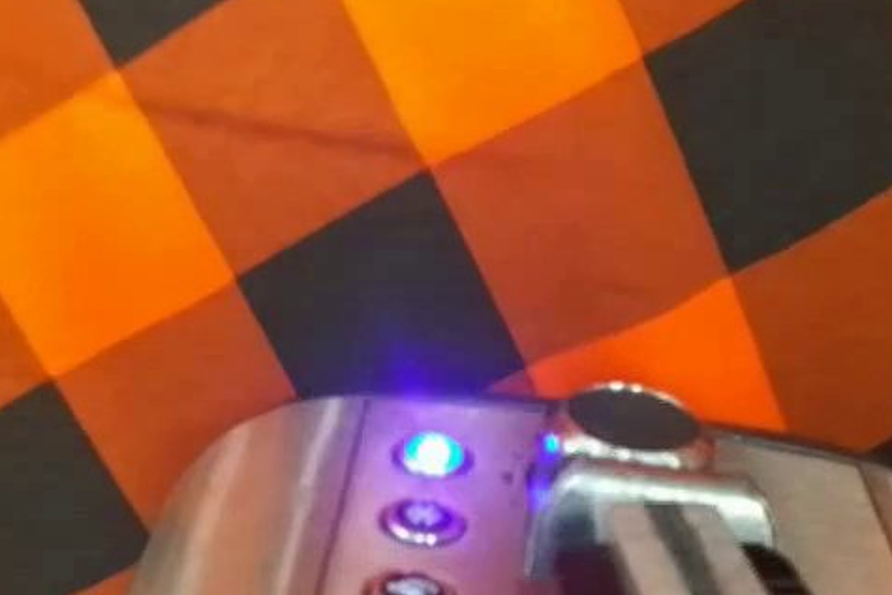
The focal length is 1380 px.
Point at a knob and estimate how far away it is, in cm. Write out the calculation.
Position in the image: (631, 421)
Edge pixels: (547, 424), (703, 426)
Apparent size = sqrt((703 - 547)**2 + (426 - 424)**2) = 156 px
True size ~ 2.2 cm
Depth = focal length * true size / apparent size = 1380 * 2.2 / 156 = 19.5 cm
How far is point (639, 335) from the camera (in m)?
0.246
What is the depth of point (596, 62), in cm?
22.9
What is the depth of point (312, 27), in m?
0.232
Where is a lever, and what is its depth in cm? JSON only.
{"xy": [669, 487], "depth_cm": 17.5}
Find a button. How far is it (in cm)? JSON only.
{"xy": [430, 453], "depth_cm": 22.0}
